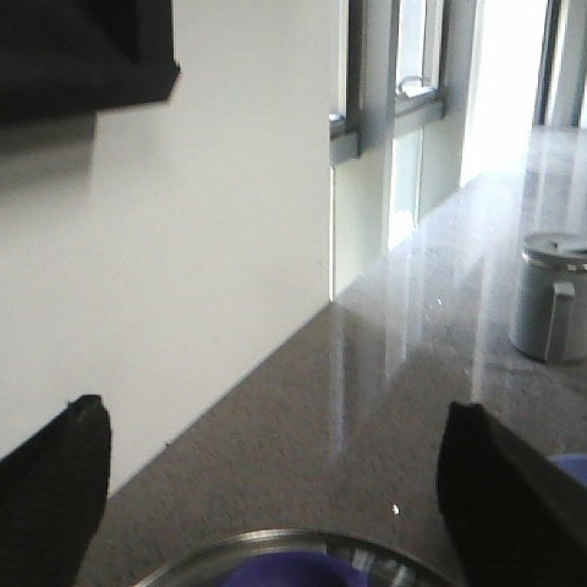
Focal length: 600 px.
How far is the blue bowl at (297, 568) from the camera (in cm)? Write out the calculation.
True size ≈ 4.9 cm
Edge pixels: (236, 569), (355, 569)
Size in the image = 355 - 236 = 119 px
Depth = focal length * true size / size in the image = 600 * 4.9 / 119 = 24.7 cm
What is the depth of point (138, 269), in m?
0.463
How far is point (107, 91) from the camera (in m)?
0.323
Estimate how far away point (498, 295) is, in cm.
82.7
